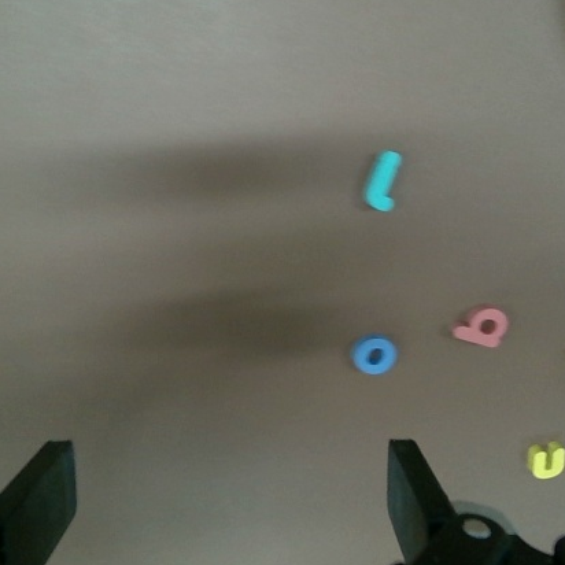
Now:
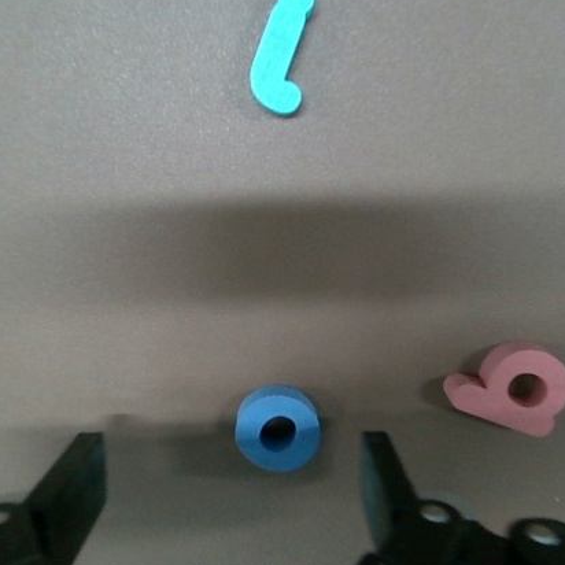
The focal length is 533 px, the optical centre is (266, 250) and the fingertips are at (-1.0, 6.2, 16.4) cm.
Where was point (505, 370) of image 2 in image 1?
[477, 319]
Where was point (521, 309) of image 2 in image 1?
[484, 289]
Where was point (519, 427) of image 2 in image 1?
[484, 343]
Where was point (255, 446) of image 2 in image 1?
[364, 362]
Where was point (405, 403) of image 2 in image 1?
[431, 337]
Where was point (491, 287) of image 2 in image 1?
[464, 278]
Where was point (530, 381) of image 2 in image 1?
[489, 323]
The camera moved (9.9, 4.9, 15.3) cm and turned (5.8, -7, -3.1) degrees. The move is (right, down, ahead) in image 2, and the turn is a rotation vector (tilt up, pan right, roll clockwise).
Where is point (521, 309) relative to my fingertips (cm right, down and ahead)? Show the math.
Same point in image 1: (484, 289)
Lens distortion: small
Without the rotation = (484, 289) rotated by (-5.8, 7, 3.1) degrees = (564, 363)
Disparity in y = 363 − 309 = 54 px
Pixels from centre = 363 − 250 = 113 px
Depth = (focal length × move down − pixels from centre × move ahead) / disparity = (533 × 4.9 − 113 × 15.3) / 54 = (2611.7 − 1728.9) / 54 = 882.8 / 54 = 16.3 cm
Right of the camera = (x − centre x) × depth / focal length = (521 − 266) × 16.3 / 533 = 7.8 cm
Down from the camera = (y − centre y) × depth / focal length = (309 − 250) × 16.3 / 533 = 1.8 cm
Offset = (right, down, depth) − fingertips = (7.8, 1.8, 16.3) − (-1.0, 6.2, 16.4) = (8.8, -4.4, -0.1) cm
Between the fingers? no
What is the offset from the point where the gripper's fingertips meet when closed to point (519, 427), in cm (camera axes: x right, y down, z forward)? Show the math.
Same point in image 1: (484, 343)
Lens distortion: small
Without the rotation = (484, 343) rotated by (-5.8, 7, 3.1) degrees = (564, 422)
Disparity in x = 564 − 519 = 45 px
Pixels from centre = 564 − 266 = 298 px
Depth = (focal length × move right − pixels from centre × move ahead) / disparity = (533 × 9.9 − 298 × 15.3) / 45 = (5276.7 − 4559.4) / 45 = 717.3 / 45 = 15.9 cm
Right of the camera = (x − centre x) × depth / focal length = (519 − 266) × 15.9 / 533 = 7.5 cm
Down from the camera = (y − centre y) × depth / focal length = (427 − 250) × 15.9 / 533 = 5.3 cm
Offset = (right, down, depth) − fingertips = (7.5, 5.3, 15.9) − (-1.0, 6.2, 16.4) = (8.5, -0.9, -0.5) cm
Between the fingers? no
